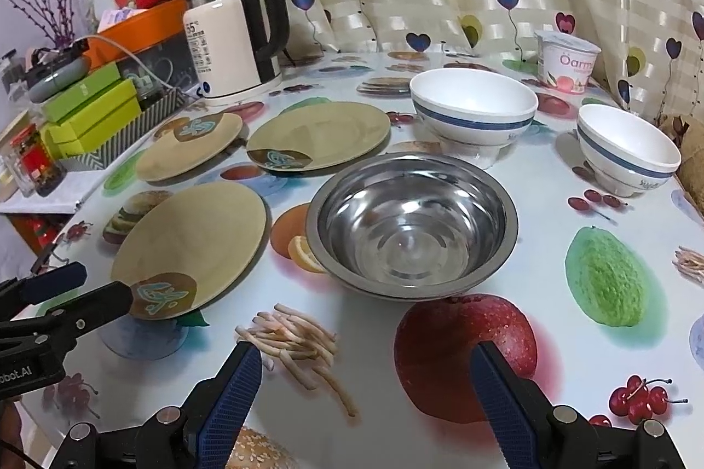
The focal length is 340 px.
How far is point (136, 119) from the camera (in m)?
0.446
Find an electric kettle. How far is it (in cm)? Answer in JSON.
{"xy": [234, 46], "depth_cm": 41.6}
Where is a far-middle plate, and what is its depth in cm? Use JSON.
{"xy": [322, 135], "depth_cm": 33.9}
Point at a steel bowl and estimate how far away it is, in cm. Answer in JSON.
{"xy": [398, 227], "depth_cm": 23.8}
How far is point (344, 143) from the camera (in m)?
0.321
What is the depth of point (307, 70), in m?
0.552
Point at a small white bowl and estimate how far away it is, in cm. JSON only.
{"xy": [459, 96], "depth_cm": 28.6}
